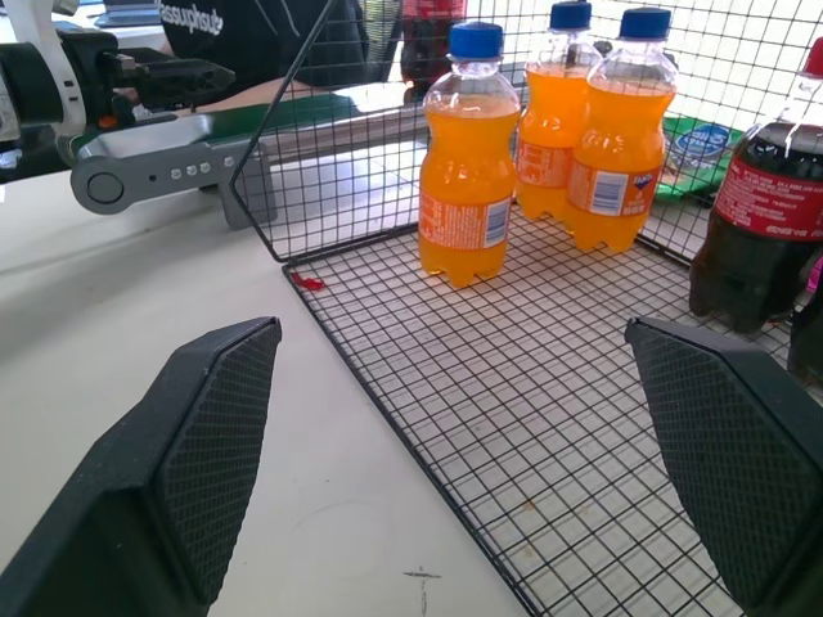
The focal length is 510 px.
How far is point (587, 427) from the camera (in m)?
0.254
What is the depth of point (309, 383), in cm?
27.8
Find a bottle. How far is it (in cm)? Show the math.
Position in the image: (472, 106)
Endpoints: (428, 153), (510, 156)
Size in pixels = sqrt((510 - 428)^2 + (156 - 153)^2) = 82 px
Real size ≈ 5.0 cm
Depth = focal length * real size / size in pixels = 510 * 5.0 / 82 = 31.1 cm
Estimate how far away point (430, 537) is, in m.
0.207
